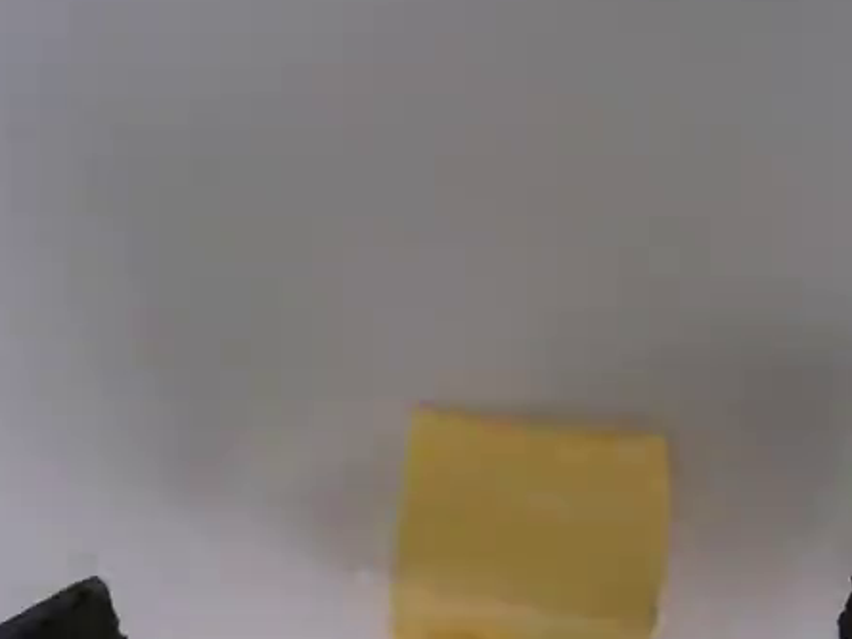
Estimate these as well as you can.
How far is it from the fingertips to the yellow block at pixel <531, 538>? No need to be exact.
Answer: 2 cm, roughly.
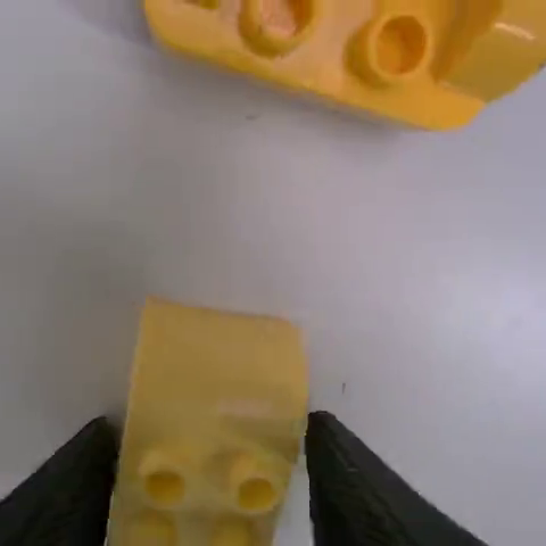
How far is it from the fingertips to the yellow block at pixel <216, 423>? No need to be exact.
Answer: 2 cm, roughly.
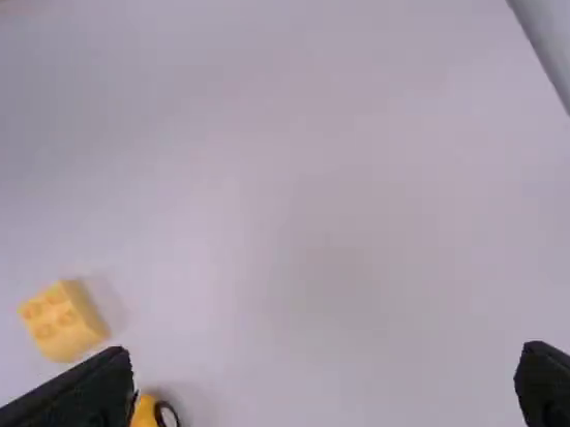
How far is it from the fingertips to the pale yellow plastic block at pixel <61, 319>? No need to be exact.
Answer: 23 cm, roughly.
